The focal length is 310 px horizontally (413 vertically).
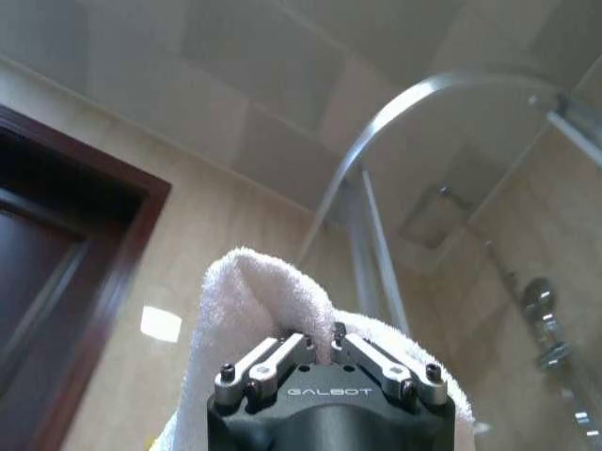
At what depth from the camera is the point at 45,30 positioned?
1157 mm

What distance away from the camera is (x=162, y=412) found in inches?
31.62

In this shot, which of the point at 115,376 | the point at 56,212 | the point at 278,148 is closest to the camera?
the point at 115,376

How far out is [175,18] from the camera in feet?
3.721

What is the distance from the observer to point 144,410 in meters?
0.790

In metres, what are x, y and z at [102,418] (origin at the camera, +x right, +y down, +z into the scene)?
(-0.496, 0.351, 0.743)

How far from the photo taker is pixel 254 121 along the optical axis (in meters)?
1.336

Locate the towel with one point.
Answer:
(255, 291)

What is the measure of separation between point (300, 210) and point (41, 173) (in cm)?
104.4

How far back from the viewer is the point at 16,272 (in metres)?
0.935

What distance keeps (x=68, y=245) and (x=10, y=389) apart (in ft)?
1.290

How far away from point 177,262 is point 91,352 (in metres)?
0.345

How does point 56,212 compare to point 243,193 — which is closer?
point 56,212

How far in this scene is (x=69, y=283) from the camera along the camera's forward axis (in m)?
0.980

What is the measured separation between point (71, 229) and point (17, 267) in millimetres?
179

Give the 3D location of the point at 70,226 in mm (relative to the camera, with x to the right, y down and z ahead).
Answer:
(-847, -6, 1092)

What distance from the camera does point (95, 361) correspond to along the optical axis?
0.784m

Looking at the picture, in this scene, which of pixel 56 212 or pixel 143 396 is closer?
pixel 143 396
